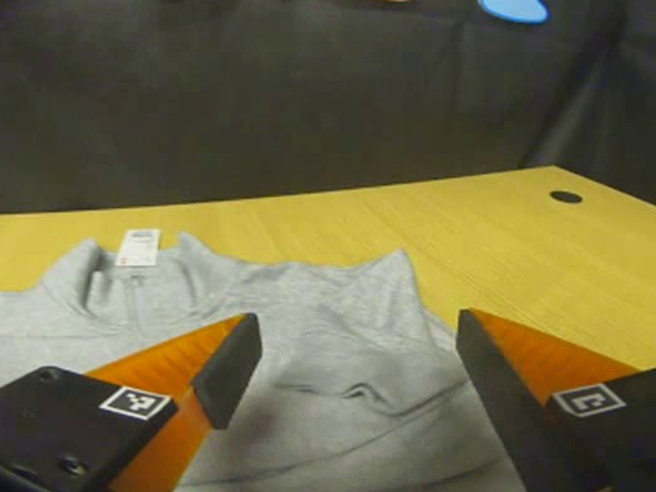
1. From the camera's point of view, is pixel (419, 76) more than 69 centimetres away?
No.
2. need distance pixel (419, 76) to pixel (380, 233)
25.5 centimetres.
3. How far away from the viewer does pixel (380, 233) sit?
44.7 centimetres.
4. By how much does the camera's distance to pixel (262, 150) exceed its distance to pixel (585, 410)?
41.3 centimetres.
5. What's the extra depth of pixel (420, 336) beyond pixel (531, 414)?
19.1 centimetres.
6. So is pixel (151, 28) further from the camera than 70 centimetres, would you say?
No.
